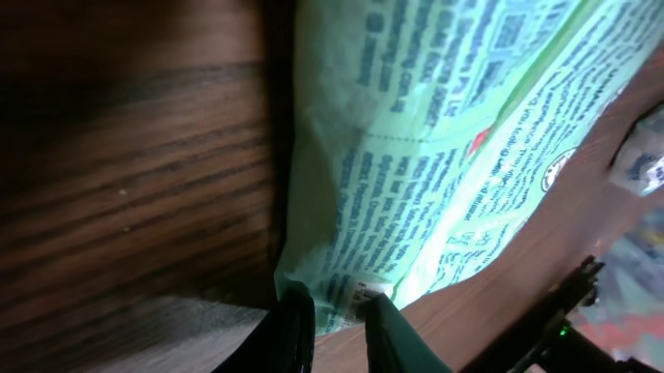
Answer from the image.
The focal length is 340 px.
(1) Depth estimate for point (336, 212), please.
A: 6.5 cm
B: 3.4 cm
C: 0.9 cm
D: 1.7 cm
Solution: A: 6.5 cm
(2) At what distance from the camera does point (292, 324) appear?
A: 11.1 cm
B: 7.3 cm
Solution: B: 7.3 cm
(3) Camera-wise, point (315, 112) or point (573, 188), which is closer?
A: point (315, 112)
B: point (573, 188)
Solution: A: point (315, 112)
